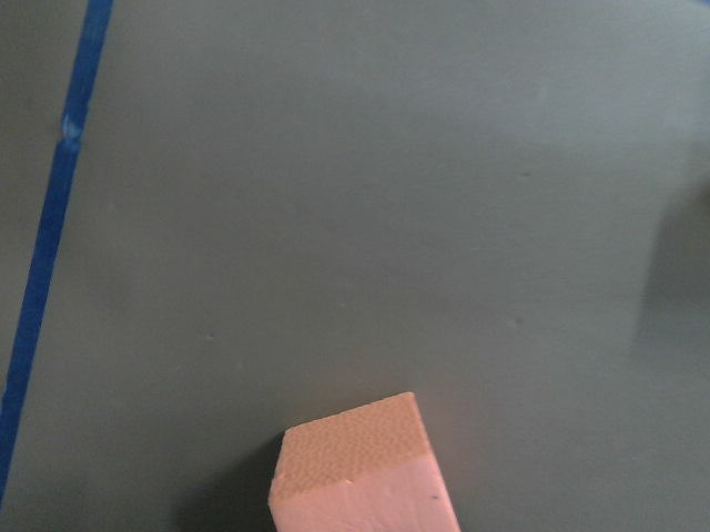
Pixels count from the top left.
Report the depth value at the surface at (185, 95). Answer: 21.3 cm.
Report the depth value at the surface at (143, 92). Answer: 21.2 cm.
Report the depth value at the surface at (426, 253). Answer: 22.4 cm.
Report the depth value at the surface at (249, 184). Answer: 21.8 cm.
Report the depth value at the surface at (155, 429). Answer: 23.0 cm.
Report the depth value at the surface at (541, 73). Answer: 21.7 cm.
